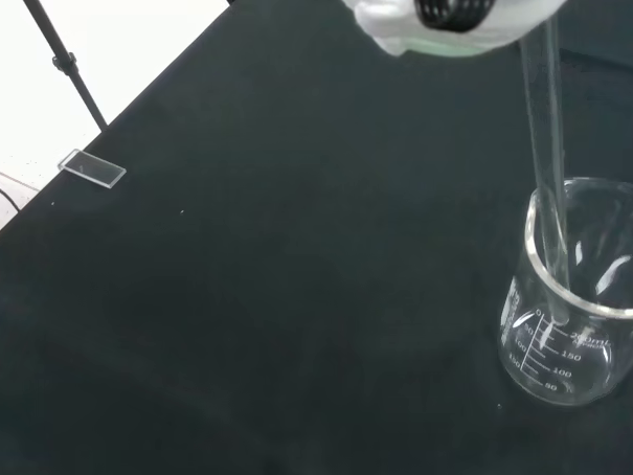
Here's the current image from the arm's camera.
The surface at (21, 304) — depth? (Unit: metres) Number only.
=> 0.38
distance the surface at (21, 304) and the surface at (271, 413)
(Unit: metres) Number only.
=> 0.17
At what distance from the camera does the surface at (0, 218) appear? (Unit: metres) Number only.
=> 1.47
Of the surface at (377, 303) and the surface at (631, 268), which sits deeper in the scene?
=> surface at (377, 303)
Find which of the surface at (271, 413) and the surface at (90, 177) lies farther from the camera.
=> surface at (90, 177)
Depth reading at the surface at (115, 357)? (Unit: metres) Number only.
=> 0.36
